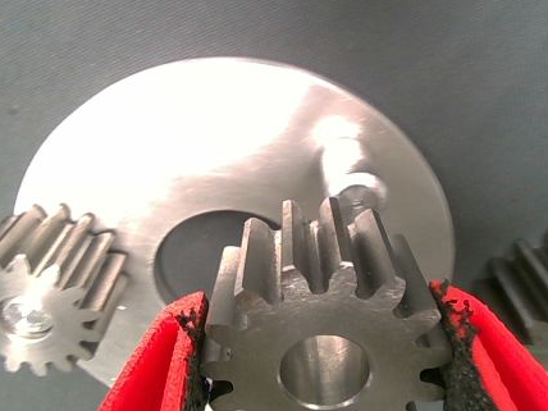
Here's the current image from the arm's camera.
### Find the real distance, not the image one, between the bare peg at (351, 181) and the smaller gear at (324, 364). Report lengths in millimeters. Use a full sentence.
The distance of the bare peg at (351, 181) from the smaller gear at (324, 364) is about 56 mm.

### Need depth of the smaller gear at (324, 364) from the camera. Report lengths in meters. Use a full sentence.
The depth of the smaller gear at (324, 364) is 0.09 m.

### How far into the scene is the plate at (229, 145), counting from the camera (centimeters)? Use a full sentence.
In camera coordinates, the plate at (229, 145) has a depth of 14 cm.

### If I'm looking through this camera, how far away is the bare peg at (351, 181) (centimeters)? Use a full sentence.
The distance between the lens and the bare peg at (351, 181) is 13 cm.

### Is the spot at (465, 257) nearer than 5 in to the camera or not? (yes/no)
No.

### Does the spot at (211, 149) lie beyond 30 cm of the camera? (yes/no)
No.

